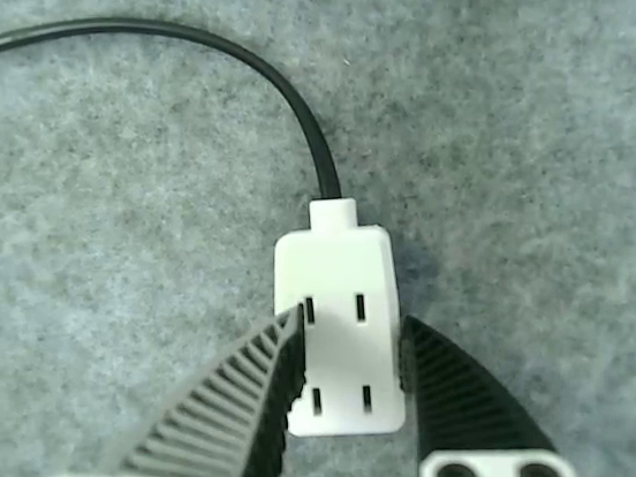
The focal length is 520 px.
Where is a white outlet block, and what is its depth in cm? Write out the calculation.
Location: (337, 273)
Endpoints: (330, 200), (344, 434)
Size in pixels = sqrt((344 - 330)^2 + (434 - 200)^2) = 234 px
Actual size: about 5.5 cm
Distance from the camera = focal length * actual size / size in pixels = 520 * 5.5 / 234 = 12.2 cm
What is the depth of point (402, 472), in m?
0.146
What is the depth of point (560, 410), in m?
0.148
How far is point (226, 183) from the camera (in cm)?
13.6
